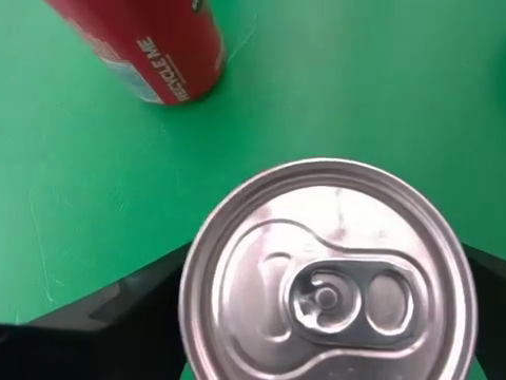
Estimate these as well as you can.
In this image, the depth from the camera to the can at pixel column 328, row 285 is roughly 6 centimeters.
